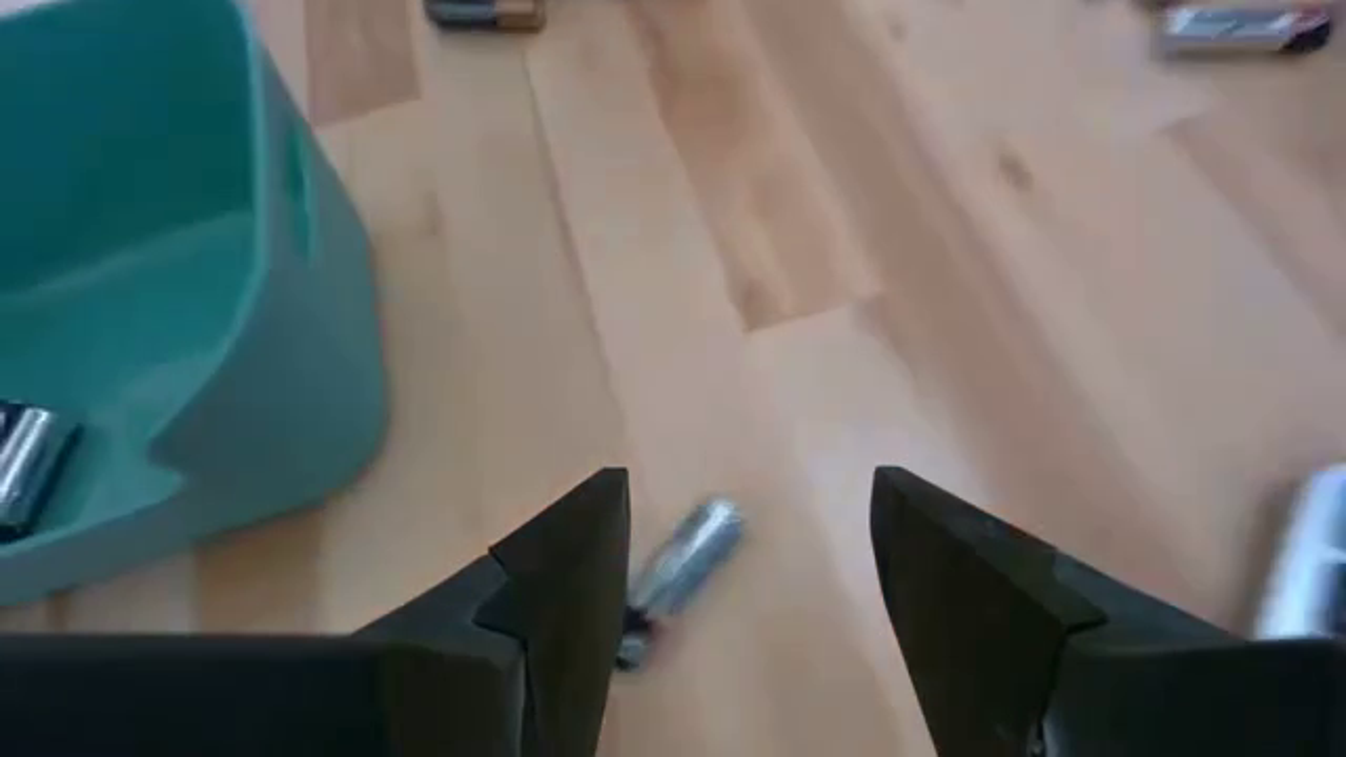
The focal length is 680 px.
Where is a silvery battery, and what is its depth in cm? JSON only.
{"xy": [684, 558], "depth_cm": 17.4}
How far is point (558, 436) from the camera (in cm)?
20.0
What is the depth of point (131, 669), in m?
0.035
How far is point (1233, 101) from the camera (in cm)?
21.8
